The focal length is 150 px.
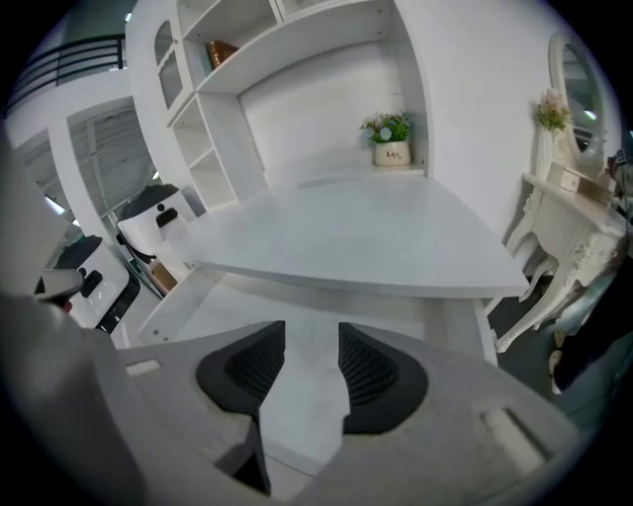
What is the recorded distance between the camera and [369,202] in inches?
10.27

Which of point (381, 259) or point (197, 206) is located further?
point (197, 206)

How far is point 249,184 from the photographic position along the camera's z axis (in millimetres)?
636

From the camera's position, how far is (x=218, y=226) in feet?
1.27

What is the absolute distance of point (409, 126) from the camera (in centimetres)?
34.1

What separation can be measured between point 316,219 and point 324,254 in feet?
0.32

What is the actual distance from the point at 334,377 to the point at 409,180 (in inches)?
17.06

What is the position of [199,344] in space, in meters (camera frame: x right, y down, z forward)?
(-0.062, 0.050, 0.061)

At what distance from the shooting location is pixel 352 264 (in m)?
0.15

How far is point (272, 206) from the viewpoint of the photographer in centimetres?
39.2

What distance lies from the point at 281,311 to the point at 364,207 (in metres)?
0.24

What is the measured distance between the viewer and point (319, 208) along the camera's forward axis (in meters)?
0.29

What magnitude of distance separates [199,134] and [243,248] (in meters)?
0.87

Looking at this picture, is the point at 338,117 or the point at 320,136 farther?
the point at 320,136

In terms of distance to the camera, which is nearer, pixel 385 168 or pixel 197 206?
pixel 385 168

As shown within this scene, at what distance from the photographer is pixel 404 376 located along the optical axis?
1.75 inches

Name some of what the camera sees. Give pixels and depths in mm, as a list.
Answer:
- white drawer floor [238, 301]: 311 mm

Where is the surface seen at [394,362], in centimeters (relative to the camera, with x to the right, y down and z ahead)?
(3.6, 5.0, 5.4)
